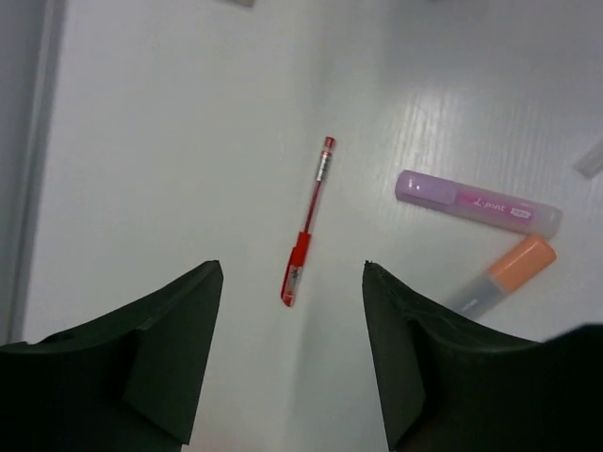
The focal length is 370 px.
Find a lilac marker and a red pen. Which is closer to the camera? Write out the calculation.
Lilac marker: pixel (459, 200), depth ≈ 27.5 cm
Red pen: pixel (300, 250), depth ≈ 32.1 cm
Comparison: 27.5 < 32.1
Closer: lilac marker
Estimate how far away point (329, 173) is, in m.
0.316
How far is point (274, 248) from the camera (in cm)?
33.1
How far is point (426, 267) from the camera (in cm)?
29.4
